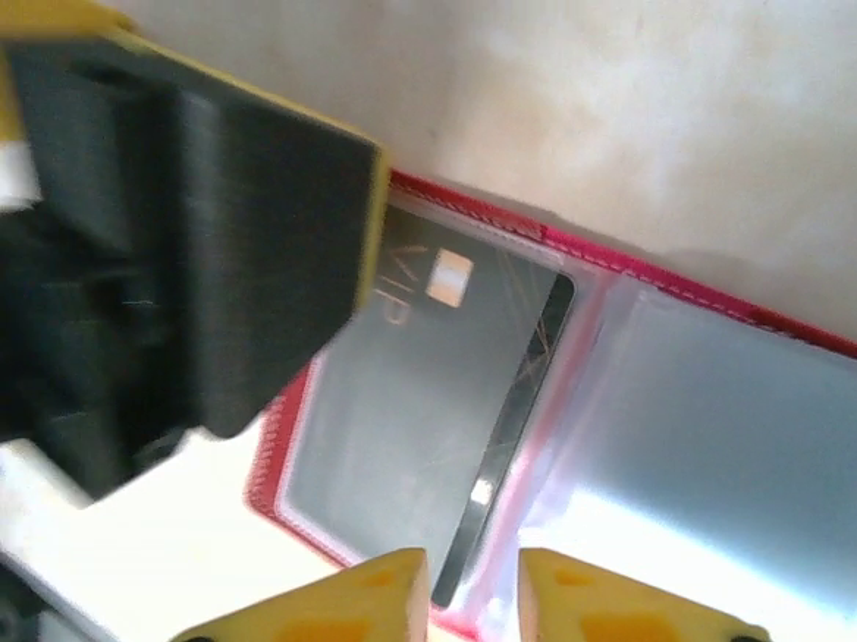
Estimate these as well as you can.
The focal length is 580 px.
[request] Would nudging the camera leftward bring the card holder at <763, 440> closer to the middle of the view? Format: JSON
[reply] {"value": "no"}
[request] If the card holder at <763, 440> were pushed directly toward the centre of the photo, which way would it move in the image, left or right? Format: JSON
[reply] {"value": "left"}
